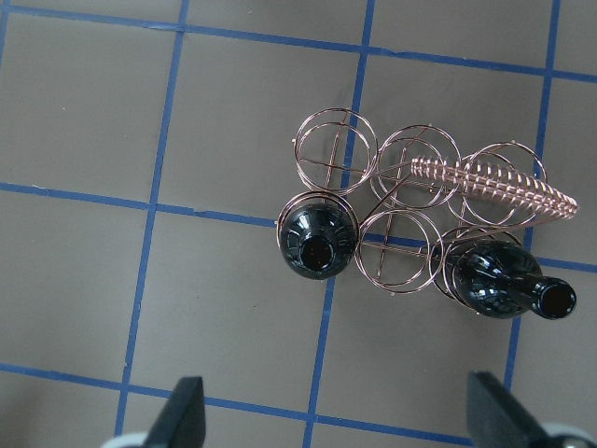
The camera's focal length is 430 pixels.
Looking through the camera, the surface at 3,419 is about 22.5 in away.
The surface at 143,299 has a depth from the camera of 22.3 in.
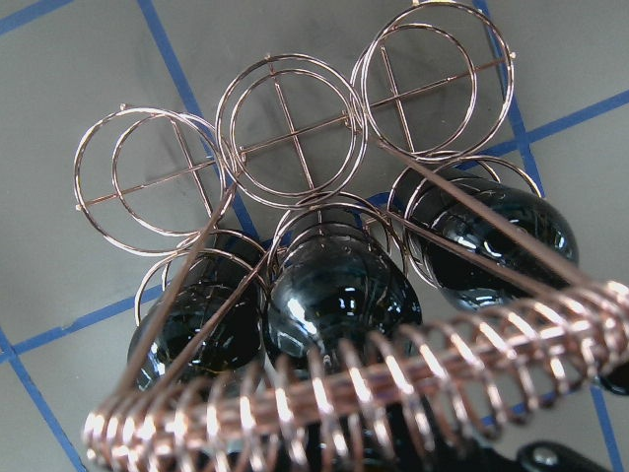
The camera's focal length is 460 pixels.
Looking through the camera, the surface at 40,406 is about 16.7 in away.
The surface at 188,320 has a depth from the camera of 9.2 in.
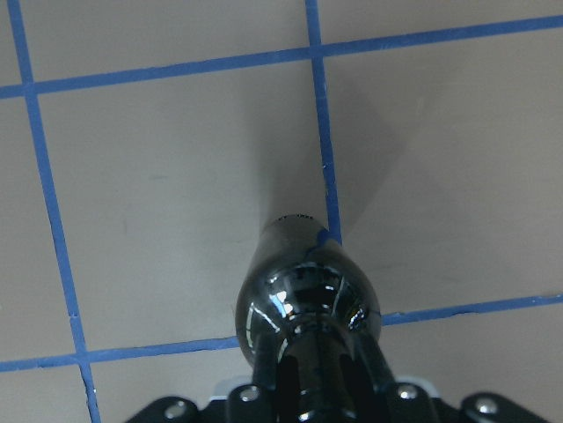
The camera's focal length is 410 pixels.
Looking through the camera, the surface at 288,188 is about 13.9 in away.
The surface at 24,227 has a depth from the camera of 14.0 in.
